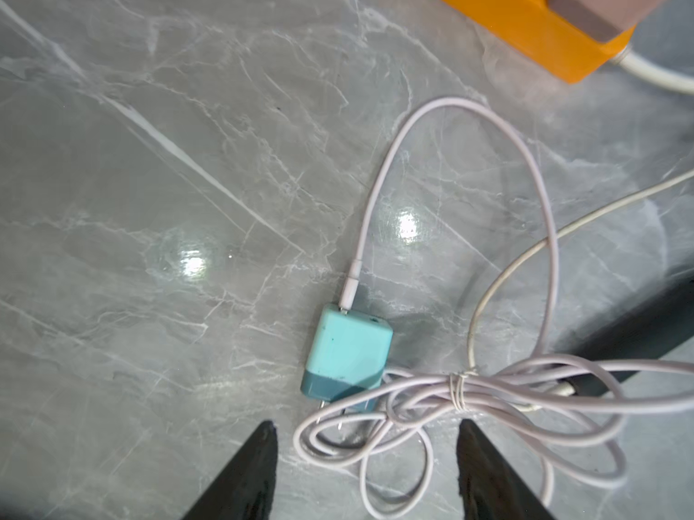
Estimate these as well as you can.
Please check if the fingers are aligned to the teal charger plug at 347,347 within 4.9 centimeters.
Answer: Yep
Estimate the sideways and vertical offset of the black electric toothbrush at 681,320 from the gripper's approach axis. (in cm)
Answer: Right 19 centimeters; down 3 centimeters.
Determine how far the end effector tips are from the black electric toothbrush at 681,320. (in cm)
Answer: approx 22 centimeters
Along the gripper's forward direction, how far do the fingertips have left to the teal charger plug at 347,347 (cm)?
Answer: 6 centimeters.
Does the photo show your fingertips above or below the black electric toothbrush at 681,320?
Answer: Below.
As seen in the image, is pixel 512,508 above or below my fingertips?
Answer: Below.
